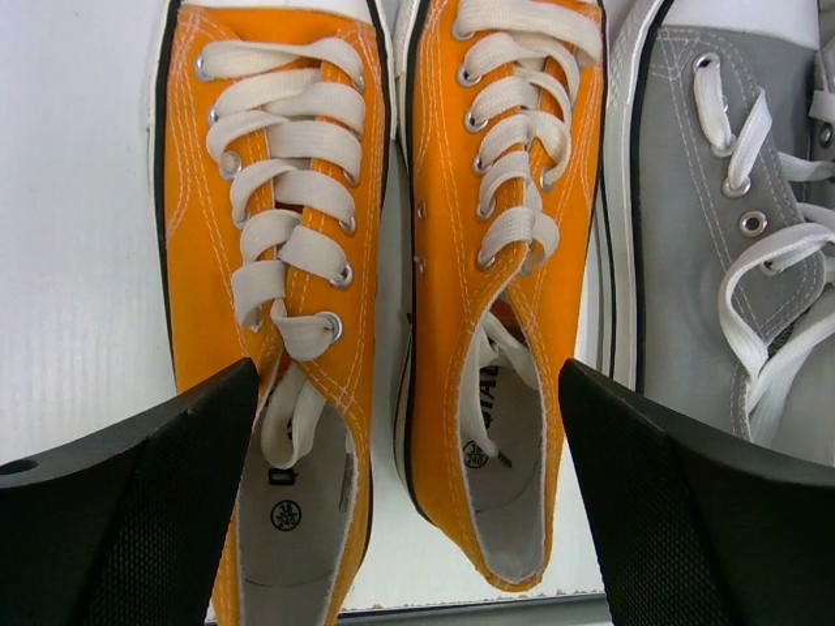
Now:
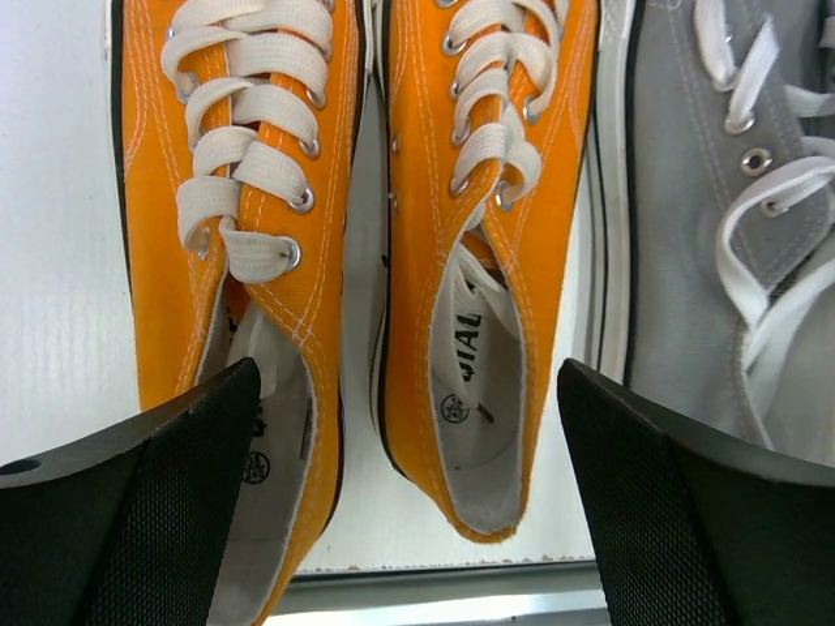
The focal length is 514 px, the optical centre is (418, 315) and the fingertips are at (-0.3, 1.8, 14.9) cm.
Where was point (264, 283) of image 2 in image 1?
[312, 358]
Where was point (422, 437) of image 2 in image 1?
[451, 491]
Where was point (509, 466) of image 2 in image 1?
[531, 514]
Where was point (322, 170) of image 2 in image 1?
[359, 244]
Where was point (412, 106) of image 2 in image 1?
[438, 178]
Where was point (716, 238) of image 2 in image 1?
[719, 294]
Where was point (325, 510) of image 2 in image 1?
[358, 558]
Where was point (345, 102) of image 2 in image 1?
[375, 174]
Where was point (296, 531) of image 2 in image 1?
[338, 584]
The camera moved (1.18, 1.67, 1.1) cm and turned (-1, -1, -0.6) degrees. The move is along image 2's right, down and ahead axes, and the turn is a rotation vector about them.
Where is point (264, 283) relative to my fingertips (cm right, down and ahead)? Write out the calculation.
In image 1: (312, 358)
Lens distortion: small
Without the rotation = (312, 358) rotated by (1, 1, 0.6) degrees = (321, 348)
Shift in y = 348 − 283 = 65 px
Pixels from centre = 348 − 315 = 33 px
Depth = (focal length × move down − pixels from centre × move ahead) / shift = (514 × 1.67 − 33 × 1.1) / 65 = (858.38 − 36.3) / 65 = 822.08 / 65 = 12.6 cm
Right of the camera = (x − centre x) × depth / focal length = (264 − 418) × 12.6 / 514 = -3.8 cm
Down from the camera = (y − centre y) × depth / focal length = (283 − 315) × 12.6 / 514 = -0.8 cm
From the fingertips = (right, down, depth) − fingertips = (-3.8, -0.8, 12.6) − (-0.3, 1.8, 14.9) = (-3.5, -2.6, -2.3) cm
Is that point where the fingertips would close? no
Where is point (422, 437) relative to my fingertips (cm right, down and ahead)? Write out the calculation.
In image 1: (451, 491)
Lens distortion: small
Without the rotation = (451, 491) rotated by (1, 1, 0.6) degrees = (458, 482)
Shift in y = 482 − 437 = 45 px
Pixels from centre = 482 − 315 = 167 px
Depth = (focal length × move down − pixels from centre × move ahead) / shift = (514 × 1.67 − 167 × 1.1) / 45 = (858.38 − 183.7) / 45 = 674.68 / 45 = 15.0 cm
Right of the camera = (x − centre x) × depth / focal length = (422 − 418) × 15.0 / 514 = 0.1 cm
Down from the camera = (y − centre y) × depth / focal length = (437 − 315) × 15.0 / 514 = 3.6 cm
From the fingertips = (right, down, depth) − fingertips = (0.1, 3.6, 15.0) − (-0.3, 1.8, 14.9) = (0.4, 1.8, 0.1) cm
Is that point where the fingertips would close? maybe
